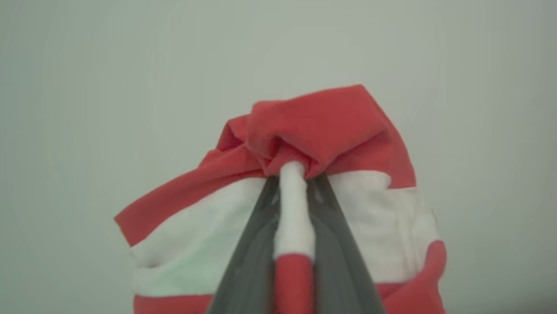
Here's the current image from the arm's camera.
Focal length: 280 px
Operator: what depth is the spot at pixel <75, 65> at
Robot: Somewhere near 36.3 cm.
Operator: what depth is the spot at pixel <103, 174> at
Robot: Somewhere near 39.0 cm.
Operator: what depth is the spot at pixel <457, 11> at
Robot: Somewhere near 38.4 cm.
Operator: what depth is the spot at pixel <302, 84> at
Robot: Somewhere near 38.9 cm.
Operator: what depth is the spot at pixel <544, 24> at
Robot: Somewhere near 39.7 cm.
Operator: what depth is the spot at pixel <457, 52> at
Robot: Somewhere near 39.6 cm.
